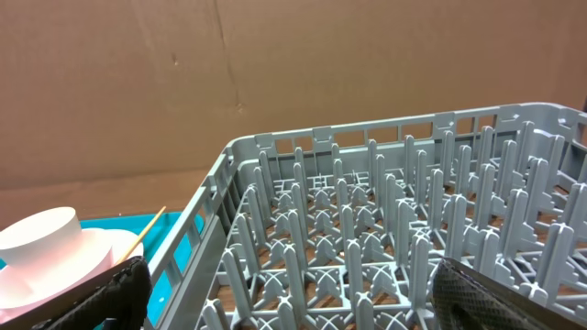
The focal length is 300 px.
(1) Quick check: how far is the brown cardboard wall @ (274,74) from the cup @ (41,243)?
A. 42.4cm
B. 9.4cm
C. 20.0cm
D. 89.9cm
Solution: A
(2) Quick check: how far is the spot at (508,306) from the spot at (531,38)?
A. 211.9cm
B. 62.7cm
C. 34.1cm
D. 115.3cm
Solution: B
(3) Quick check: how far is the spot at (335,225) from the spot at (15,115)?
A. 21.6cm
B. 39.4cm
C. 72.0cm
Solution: C
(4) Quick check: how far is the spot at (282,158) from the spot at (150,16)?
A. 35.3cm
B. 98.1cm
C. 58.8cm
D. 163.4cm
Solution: A
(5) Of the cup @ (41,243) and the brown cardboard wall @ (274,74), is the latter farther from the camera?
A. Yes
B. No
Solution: A
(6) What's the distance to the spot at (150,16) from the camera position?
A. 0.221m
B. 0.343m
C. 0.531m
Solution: C
